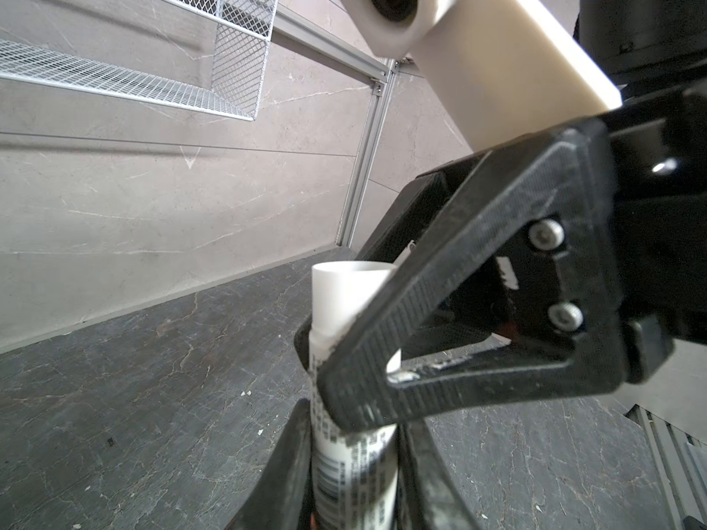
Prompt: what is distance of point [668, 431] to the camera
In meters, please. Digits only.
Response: 0.539

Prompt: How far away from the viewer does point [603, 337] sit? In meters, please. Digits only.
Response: 0.074

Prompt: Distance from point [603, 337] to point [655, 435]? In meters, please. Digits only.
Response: 0.694

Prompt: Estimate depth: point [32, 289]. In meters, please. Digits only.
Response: 0.366

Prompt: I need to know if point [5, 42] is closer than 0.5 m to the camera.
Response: yes

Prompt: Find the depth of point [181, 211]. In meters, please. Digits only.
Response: 0.469

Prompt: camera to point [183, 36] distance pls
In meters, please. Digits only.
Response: 0.369

